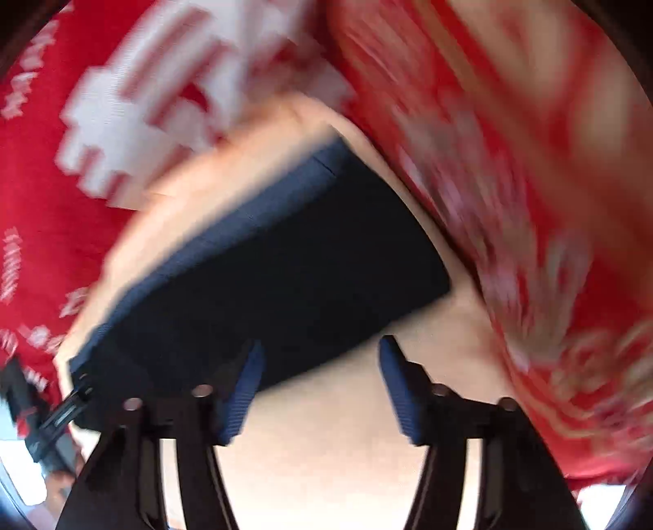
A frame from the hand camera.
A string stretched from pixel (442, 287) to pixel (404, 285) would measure 24 mm.
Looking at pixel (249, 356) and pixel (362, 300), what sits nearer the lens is pixel (249, 356).
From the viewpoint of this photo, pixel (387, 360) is 100 mm away.
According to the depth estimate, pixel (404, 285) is 148 mm from the camera.
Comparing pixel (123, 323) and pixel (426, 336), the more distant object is pixel (123, 323).
